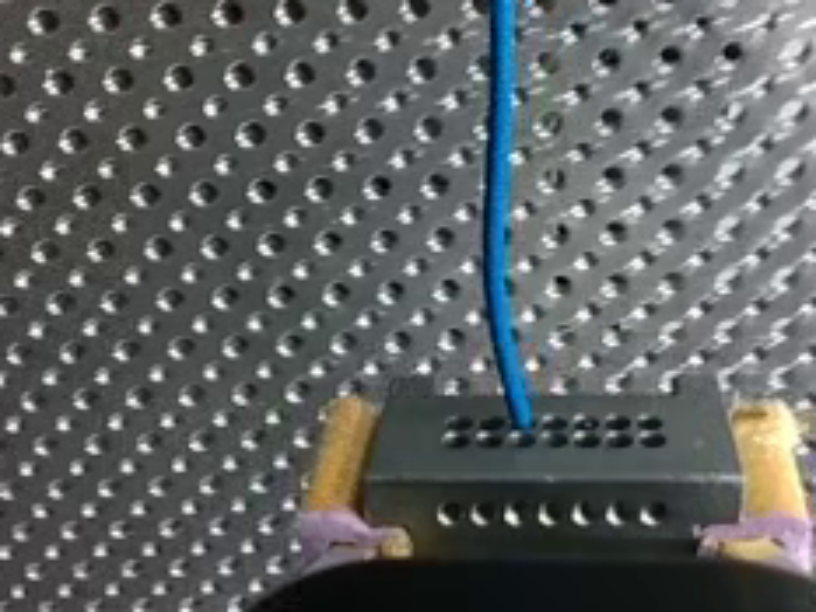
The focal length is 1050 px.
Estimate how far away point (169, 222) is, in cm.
36.7
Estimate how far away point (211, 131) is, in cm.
35.3
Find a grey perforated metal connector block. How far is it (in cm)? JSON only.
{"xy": [597, 484], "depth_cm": 10.9}
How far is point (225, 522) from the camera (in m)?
0.423
